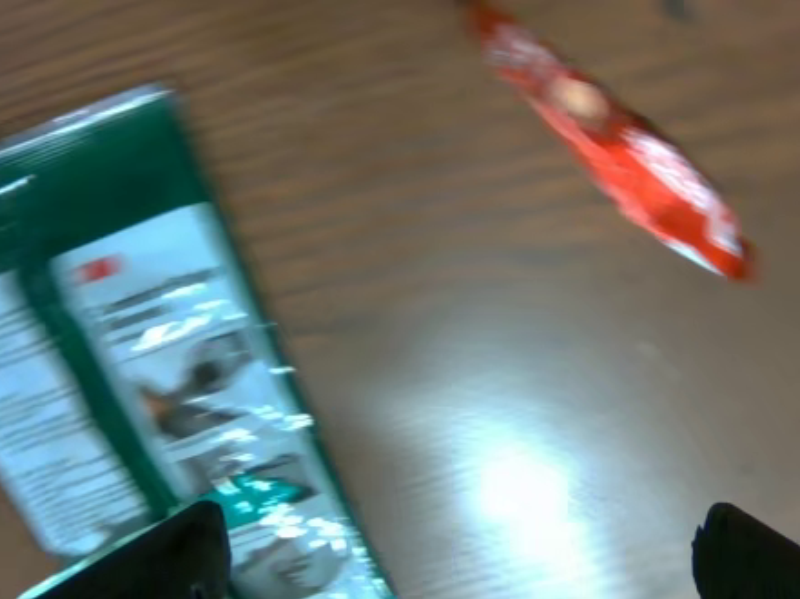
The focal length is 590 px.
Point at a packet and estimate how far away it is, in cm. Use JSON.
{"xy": [86, 327], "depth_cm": 23.4}
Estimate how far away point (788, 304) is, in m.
0.266
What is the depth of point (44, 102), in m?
0.221
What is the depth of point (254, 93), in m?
0.225
